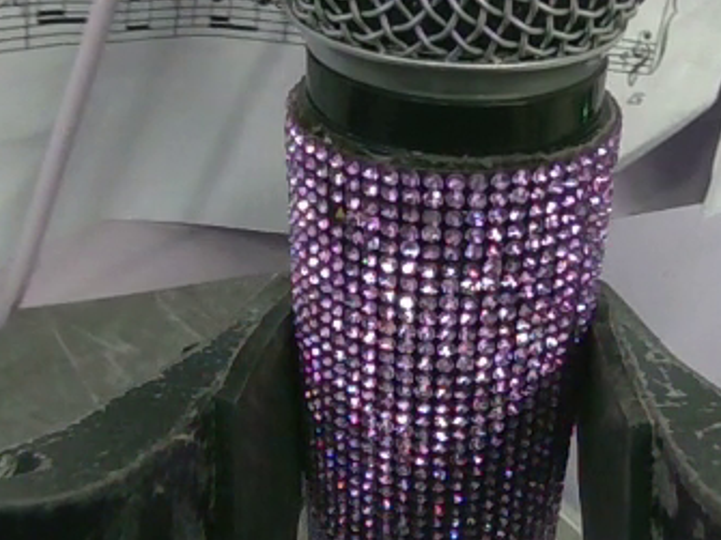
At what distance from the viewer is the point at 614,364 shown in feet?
0.349

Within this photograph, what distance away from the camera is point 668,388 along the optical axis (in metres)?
0.098

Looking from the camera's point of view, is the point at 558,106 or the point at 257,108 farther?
the point at 257,108

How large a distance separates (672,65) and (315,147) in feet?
0.397

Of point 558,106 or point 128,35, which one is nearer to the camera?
point 558,106

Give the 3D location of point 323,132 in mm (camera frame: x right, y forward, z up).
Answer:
(-4, 103, 15)

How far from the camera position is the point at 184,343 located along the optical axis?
0.778 m

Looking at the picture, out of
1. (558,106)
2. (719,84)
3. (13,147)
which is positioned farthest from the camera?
(719,84)

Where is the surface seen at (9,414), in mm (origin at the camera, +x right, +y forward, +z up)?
(-230, 665, -94)

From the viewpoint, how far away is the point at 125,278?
0.162 meters

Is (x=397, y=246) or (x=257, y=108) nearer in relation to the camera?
(x=397, y=246)

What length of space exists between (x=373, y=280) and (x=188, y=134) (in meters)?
0.068

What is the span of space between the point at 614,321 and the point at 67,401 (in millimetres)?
623

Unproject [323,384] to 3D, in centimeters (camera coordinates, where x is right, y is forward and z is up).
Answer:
(-0.4, 11.3, -1.3)

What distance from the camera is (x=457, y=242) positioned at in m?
0.101

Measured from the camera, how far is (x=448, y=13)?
0.087 m

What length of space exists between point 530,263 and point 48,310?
2.284ft

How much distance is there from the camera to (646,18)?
7.32 inches

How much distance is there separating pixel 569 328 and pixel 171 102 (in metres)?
0.081

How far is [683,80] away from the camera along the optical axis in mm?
197

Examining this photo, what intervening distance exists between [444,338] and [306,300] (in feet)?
0.060

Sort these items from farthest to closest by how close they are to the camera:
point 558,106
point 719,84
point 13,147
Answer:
point 719,84 > point 13,147 > point 558,106

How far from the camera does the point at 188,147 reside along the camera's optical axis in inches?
6.38
